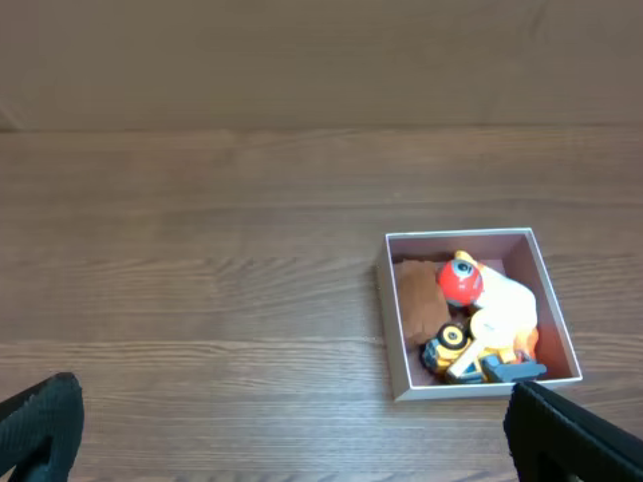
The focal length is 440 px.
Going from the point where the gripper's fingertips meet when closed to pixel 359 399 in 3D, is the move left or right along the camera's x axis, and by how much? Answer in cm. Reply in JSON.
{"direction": "right", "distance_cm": 5.4}

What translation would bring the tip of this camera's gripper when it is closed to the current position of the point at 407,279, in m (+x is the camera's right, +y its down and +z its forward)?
(0.113, 0.014, 0.454)

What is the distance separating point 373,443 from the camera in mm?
527

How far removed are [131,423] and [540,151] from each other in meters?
0.752

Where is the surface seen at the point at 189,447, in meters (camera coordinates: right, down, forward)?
(-0.159, 0.249, 0.511)

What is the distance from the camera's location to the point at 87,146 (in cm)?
71.9

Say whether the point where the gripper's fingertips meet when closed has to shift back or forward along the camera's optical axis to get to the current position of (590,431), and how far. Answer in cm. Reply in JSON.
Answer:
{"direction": "back", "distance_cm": 2.2}

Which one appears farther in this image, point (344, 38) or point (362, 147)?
point (362, 147)

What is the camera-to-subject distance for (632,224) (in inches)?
27.43

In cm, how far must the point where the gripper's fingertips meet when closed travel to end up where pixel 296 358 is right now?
49.1

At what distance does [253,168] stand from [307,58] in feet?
0.625

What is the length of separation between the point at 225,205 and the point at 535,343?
0.469 m

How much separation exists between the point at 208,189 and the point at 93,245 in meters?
0.192

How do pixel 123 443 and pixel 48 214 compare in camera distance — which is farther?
pixel 48 214

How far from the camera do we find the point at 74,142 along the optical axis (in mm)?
721

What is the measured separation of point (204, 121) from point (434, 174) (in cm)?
39.7

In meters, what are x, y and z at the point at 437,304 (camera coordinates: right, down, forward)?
(0.140, 0.077, 0.535)

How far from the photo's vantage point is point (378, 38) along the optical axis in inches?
23.72

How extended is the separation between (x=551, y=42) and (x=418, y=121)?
0.220 metres

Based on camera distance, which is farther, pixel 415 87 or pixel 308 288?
pixel 415 87

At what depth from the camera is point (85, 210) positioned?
0.659m

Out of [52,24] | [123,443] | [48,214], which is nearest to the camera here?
[123,443]

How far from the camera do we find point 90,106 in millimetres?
686

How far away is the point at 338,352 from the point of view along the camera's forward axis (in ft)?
1.892

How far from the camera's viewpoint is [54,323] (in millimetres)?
573

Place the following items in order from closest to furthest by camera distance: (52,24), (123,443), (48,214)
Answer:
(123,443) < (52,24) < (48,214)

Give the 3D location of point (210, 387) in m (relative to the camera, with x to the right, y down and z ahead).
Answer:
(-0.141, 0.187, 0.546)
